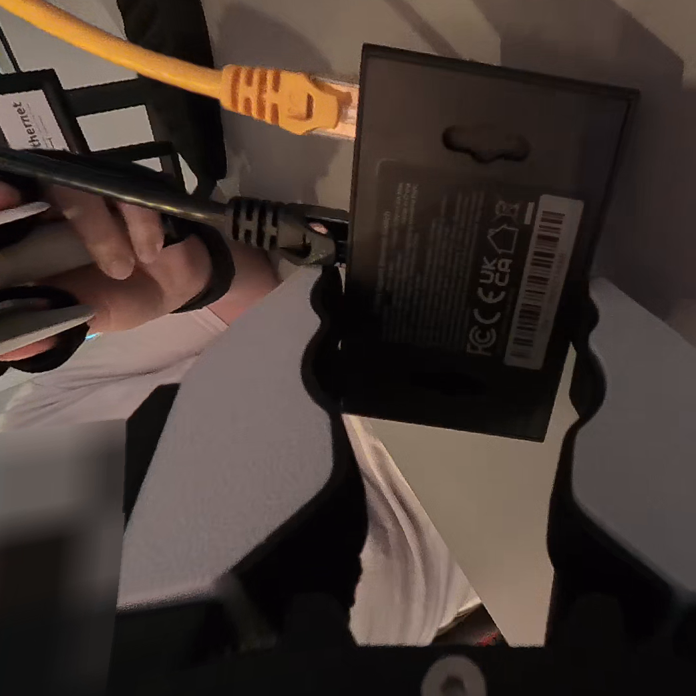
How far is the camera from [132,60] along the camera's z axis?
0.415ft

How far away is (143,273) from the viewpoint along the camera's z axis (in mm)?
317

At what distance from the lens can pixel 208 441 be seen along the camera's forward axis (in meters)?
0.085

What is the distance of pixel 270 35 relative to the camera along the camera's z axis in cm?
25.9

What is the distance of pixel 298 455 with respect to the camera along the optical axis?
0.080m

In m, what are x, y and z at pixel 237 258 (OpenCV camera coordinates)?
(-0.074, -0.067, 0.414)

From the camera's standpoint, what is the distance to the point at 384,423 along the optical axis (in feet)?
1.191

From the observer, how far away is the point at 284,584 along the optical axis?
2.76 inches

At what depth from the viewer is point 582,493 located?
0.068m

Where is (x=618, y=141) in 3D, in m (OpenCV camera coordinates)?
(0.052, -0.040, 0.093)

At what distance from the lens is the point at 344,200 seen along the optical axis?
0.265 m

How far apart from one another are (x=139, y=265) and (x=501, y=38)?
0.775 feet

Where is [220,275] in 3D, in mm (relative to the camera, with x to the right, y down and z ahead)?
(-77, -49, 372)
